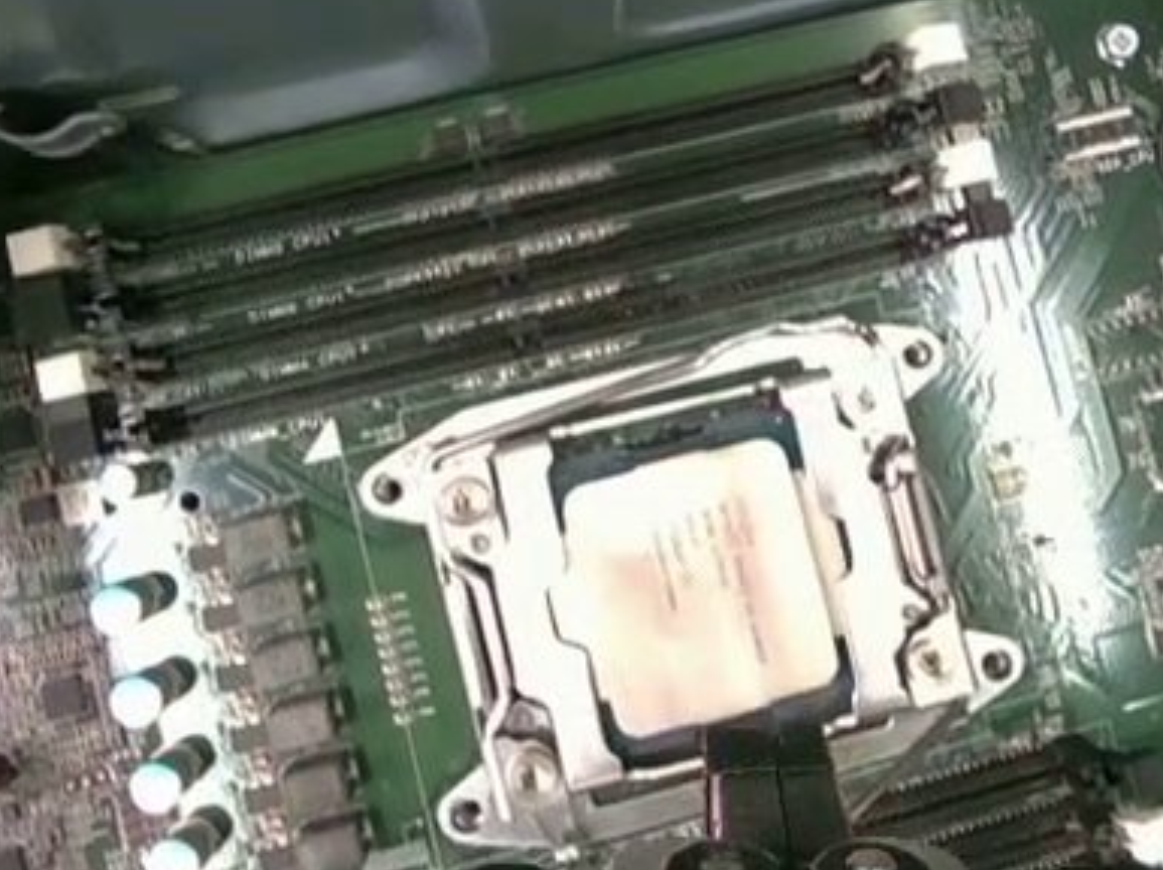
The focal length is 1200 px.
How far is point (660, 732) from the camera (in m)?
0.20
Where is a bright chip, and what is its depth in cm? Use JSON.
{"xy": [690, 596], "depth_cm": 19.8}
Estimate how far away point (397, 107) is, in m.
0.21
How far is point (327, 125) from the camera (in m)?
0.20
